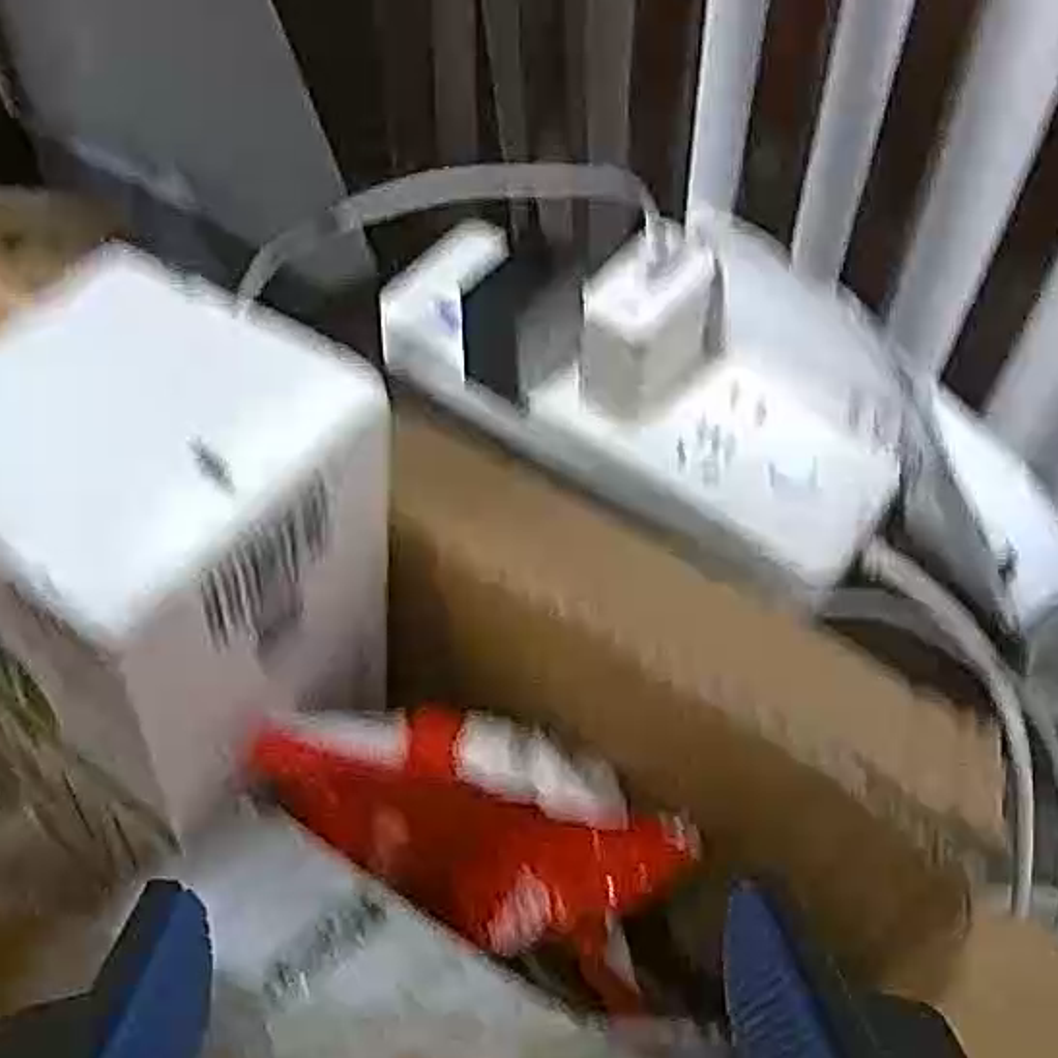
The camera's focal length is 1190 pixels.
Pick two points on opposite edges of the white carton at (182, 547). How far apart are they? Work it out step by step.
True span ≈ 9.4 cm
Edge pixels: (21, 311), (292, 709)
Span in pixels = √((292 − 21)² + (709 − 311)²) = 482 px
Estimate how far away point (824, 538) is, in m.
0.429
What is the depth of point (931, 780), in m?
0.218
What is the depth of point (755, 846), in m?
0.238
